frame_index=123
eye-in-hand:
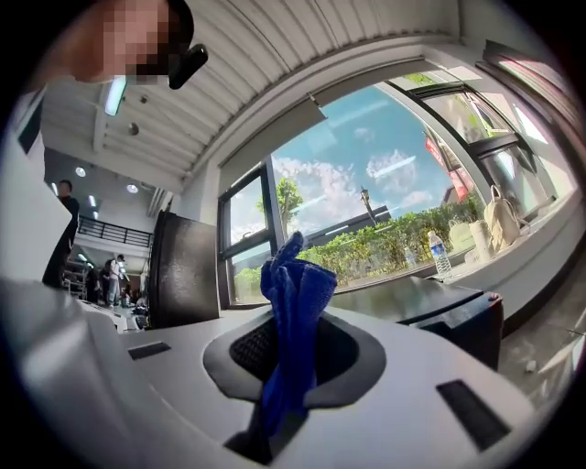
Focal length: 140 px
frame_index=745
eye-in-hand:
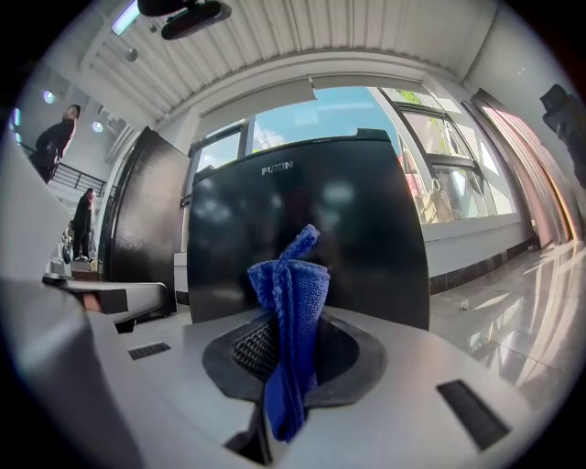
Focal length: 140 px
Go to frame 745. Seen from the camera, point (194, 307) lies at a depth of 0.21m.
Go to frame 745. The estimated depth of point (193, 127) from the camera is 1.45m.
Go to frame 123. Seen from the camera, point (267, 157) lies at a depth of 1.52m.
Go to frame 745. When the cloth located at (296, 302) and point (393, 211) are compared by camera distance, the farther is point (393, 211).
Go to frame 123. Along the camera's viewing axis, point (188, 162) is 2.10m out.
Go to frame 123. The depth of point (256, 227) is 1.44m.
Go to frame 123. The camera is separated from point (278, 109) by 1.45m.
